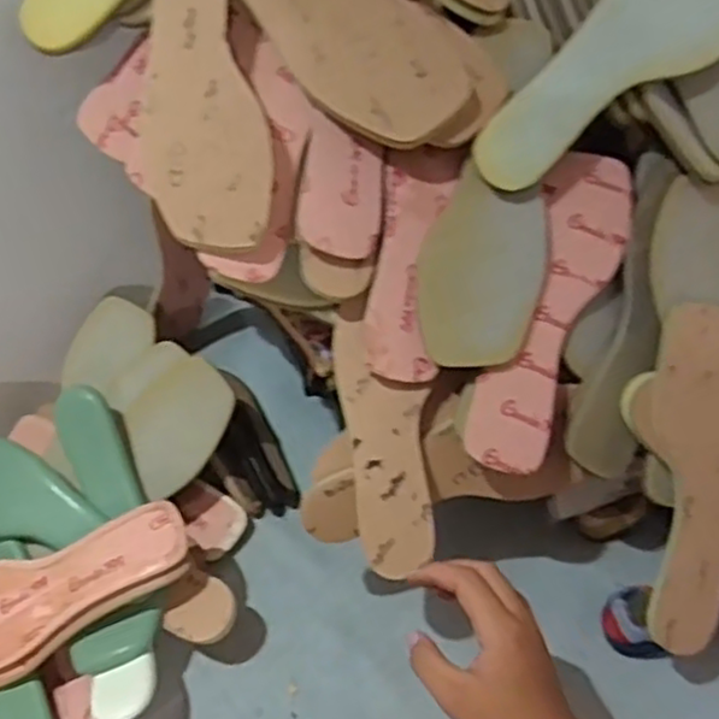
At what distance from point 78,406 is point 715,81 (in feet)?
1.812

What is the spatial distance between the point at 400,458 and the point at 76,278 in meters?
0.385

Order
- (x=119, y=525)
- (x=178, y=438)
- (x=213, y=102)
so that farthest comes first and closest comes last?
(x=178, y=438) > (x=119, y=525) > (x=213, y=102)

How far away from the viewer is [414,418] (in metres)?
0.581

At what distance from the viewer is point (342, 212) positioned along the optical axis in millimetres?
564

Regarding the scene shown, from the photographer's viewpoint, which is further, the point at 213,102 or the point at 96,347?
the point at 96,347

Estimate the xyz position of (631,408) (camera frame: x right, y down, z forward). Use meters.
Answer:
(0.194, 0.037, 0.597)

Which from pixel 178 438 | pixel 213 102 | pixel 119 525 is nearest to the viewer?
pixel 213 102

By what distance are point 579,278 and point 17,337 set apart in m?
0.506

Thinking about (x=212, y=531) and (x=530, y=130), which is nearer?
(x=530, y=130)

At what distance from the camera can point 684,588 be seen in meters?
0.583

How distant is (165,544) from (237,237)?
241 mm

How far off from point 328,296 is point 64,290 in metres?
0.321

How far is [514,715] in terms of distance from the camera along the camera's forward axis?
43.6cm

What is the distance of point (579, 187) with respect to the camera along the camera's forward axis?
2.005 ft

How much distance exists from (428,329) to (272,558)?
0.270 m

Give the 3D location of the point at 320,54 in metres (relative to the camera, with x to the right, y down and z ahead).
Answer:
(-0.027, -0.201, 0.551)

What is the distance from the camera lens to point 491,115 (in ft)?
1.886

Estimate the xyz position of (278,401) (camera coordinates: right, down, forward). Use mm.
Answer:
(-86, 45, 841)

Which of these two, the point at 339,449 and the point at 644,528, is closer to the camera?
the point at 339,449

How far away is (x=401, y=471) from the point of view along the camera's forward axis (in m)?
0.575

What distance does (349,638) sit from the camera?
0.657 m

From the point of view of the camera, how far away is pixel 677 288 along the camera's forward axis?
1.991 ft
